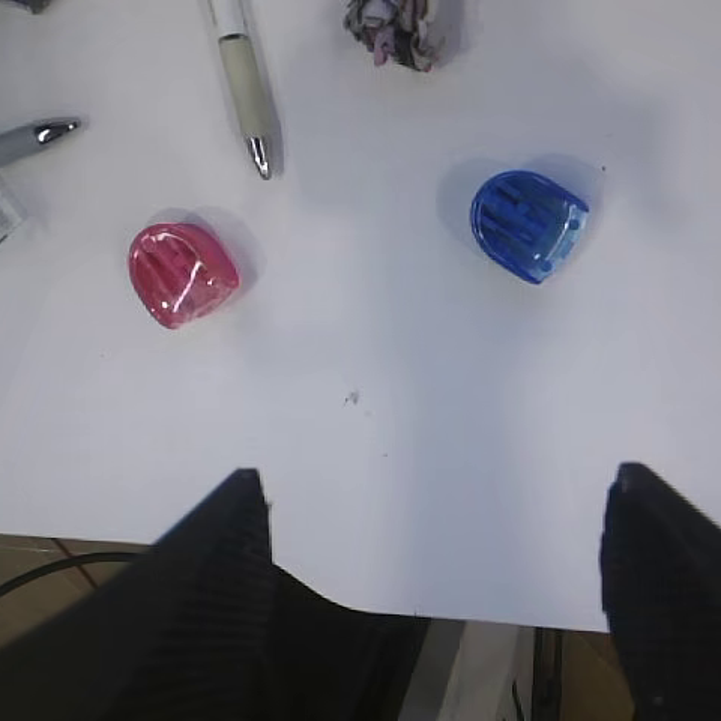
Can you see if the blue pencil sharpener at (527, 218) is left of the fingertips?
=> no
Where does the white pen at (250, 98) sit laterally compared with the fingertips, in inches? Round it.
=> left 3
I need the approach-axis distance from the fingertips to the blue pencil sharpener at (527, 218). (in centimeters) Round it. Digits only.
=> 16
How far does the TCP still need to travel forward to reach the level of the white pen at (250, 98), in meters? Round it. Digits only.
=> 0.20
